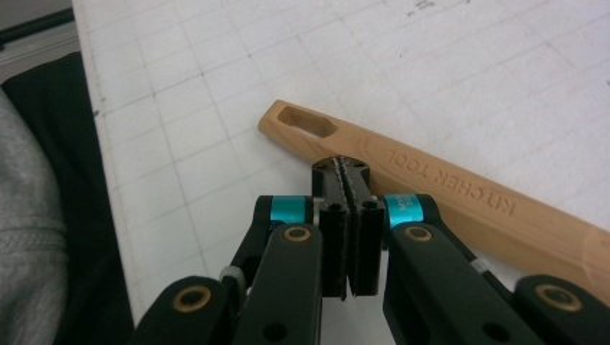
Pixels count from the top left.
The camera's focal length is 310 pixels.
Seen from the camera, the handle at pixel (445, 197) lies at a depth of 93mm.
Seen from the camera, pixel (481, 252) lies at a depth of 90mm.
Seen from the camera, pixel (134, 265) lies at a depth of 111mm.
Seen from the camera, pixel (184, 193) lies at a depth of 121mm.
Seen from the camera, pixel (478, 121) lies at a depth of 122mm.
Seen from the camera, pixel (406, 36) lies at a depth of 144mm.
